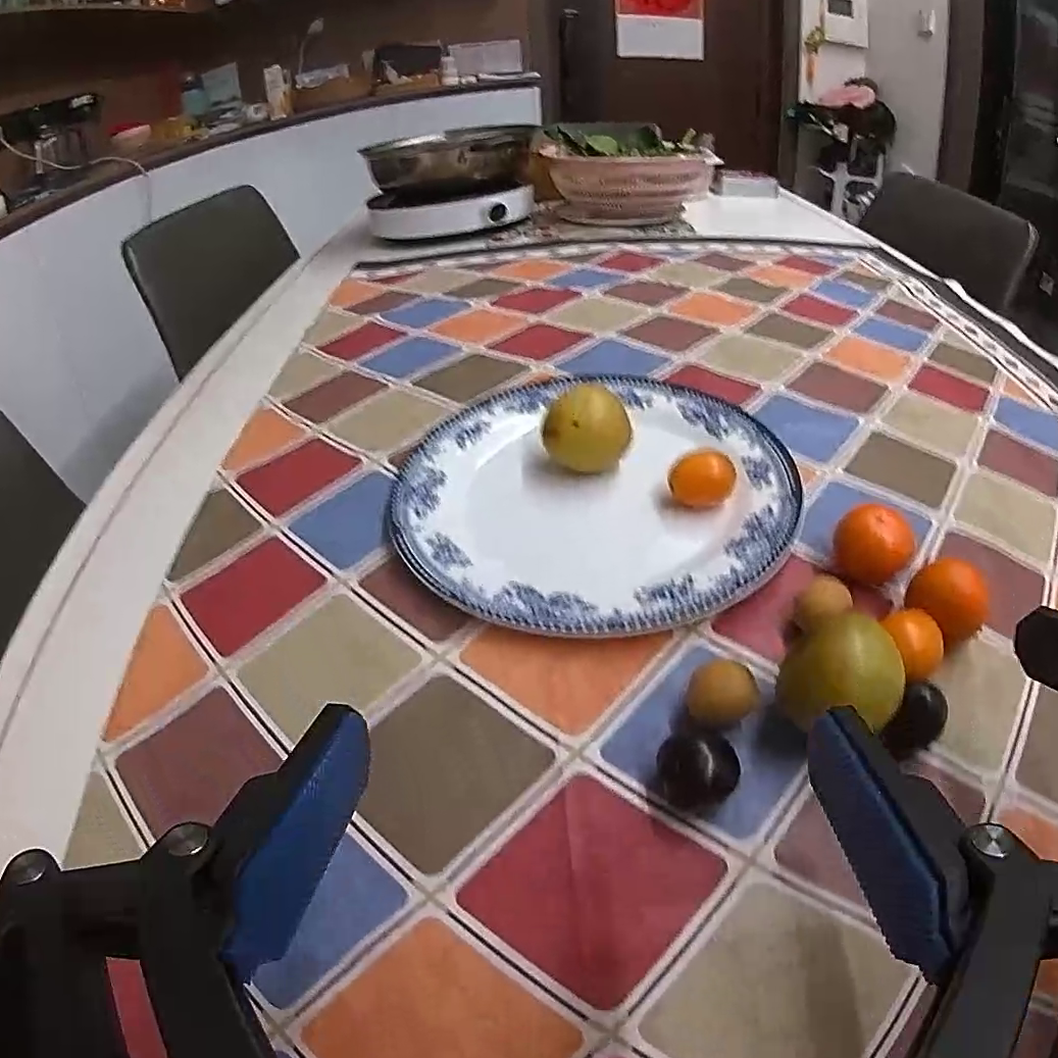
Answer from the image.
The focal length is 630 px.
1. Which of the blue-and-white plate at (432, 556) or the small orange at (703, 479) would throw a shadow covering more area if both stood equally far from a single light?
the blue-and-white plate
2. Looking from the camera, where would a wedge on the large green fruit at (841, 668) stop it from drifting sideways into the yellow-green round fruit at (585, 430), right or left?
left
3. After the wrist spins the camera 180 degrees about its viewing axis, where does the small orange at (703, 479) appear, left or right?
left
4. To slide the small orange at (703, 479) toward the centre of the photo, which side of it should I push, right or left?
right
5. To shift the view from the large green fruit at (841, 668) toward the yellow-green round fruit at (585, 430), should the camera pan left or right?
left
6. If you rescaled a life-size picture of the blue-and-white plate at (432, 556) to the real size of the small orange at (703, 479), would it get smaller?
yes
